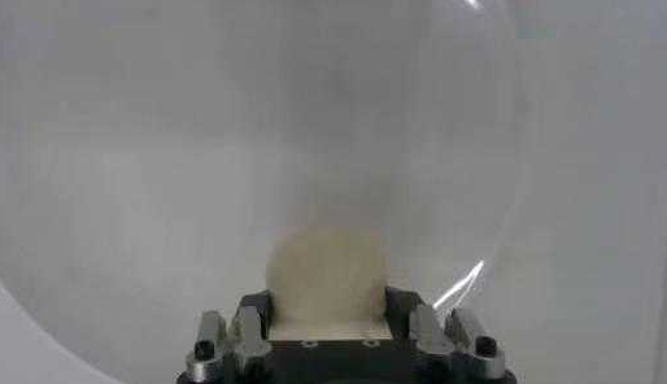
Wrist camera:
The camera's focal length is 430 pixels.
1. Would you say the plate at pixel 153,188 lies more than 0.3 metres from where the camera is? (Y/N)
N.
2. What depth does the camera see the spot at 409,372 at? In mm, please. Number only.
146
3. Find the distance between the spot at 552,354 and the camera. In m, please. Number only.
0.327
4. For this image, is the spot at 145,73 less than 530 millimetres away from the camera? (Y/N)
Y.
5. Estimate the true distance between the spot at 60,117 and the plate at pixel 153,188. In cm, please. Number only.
6.0
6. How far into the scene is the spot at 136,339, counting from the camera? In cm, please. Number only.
23.9
